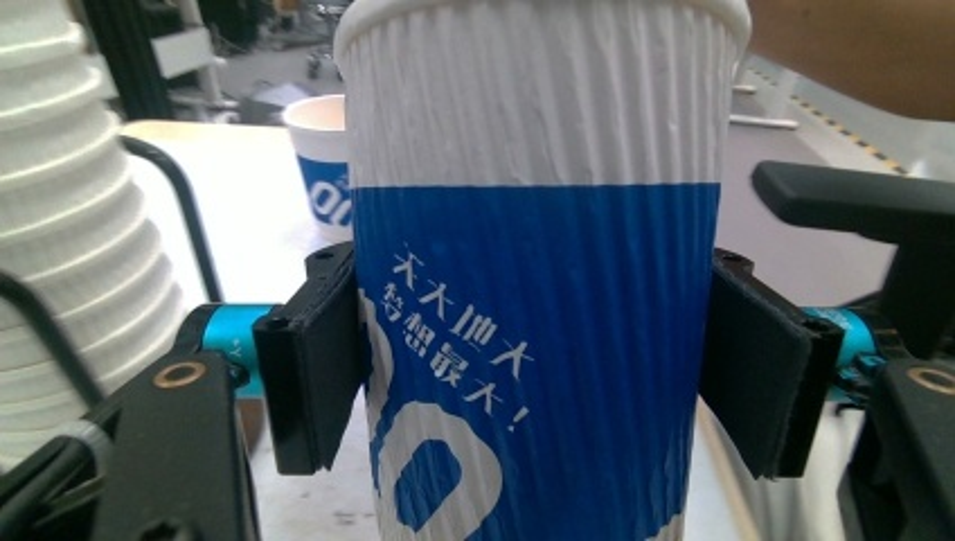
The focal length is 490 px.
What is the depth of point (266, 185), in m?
0.445
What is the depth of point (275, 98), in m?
1.973
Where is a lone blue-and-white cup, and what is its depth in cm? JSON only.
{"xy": [320, 158], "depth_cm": 32.2}
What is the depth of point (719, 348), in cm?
8.3
